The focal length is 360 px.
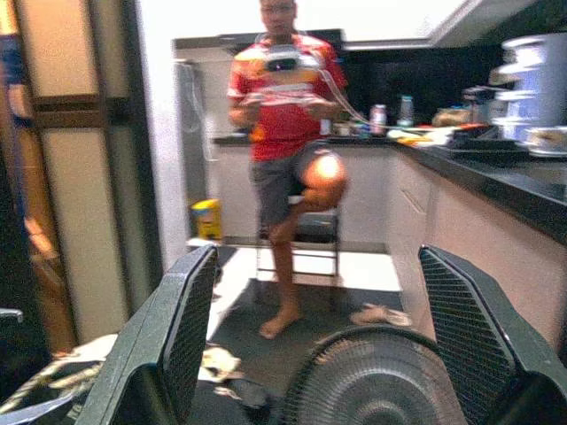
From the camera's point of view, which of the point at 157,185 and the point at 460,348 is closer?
the point at 460,348

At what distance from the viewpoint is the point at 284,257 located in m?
1.511

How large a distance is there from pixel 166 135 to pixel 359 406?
1.022 meters

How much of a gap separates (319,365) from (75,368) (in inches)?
13.84

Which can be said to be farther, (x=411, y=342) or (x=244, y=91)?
(x=244, y=91)

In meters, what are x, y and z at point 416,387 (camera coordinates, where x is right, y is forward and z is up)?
(0.203, 0.549, -0.275)

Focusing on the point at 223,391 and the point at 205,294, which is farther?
the point at 223,391

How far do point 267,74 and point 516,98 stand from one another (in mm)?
917

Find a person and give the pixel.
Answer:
(285, 114)

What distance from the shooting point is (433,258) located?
0.102 meters

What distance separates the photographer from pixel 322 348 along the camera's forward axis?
0.582 meters

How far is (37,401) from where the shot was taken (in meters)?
0.401

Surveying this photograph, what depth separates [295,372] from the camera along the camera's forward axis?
22.81 inches

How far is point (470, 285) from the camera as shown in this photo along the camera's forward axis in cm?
8.2

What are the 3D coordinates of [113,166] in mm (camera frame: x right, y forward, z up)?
(-481, 1003, 120)

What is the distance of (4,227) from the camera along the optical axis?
0.464 metres

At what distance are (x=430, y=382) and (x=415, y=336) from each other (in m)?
0.069

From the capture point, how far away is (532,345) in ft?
0.226
